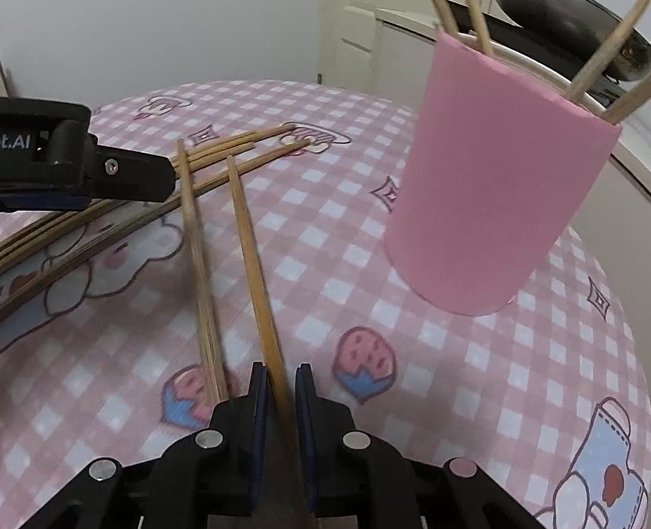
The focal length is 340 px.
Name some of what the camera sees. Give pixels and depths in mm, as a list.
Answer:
- smooth pink cylindrical holder (497, 177): 104 mm

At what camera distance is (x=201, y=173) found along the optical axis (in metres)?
0.202

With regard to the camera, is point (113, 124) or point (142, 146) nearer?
point (142, 146)

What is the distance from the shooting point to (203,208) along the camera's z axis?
0.182 m

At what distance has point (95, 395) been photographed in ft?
0.352

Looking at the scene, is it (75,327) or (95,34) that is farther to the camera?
(95,34)

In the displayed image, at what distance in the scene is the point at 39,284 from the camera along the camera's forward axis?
0.439 ft

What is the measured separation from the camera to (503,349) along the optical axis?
0.145m

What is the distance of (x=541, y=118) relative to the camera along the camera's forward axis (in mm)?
82

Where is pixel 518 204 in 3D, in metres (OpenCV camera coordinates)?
(0.068, -0.022, 0.106)

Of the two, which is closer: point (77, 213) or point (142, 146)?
point (77, 213)

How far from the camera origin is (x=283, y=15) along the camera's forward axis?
4.104 ft

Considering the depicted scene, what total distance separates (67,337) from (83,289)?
28 mm

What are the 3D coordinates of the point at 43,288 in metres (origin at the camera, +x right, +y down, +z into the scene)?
(-0.144, 0.010, 0.135)

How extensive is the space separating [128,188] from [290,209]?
0.096 m

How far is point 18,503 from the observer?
6.8 centimetres

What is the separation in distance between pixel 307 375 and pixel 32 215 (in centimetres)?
20.6

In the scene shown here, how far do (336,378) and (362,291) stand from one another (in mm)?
44
